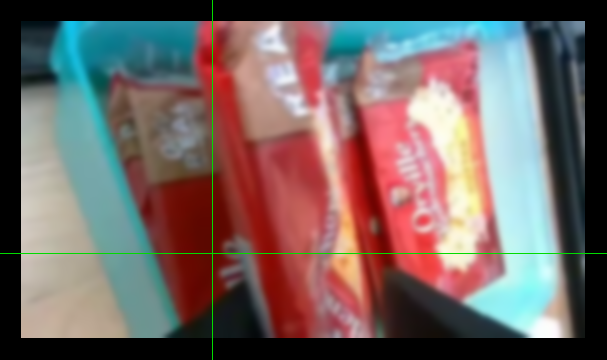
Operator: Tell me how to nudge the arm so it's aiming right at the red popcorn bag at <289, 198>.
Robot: Left 1.1 cm and up 3.3 cm
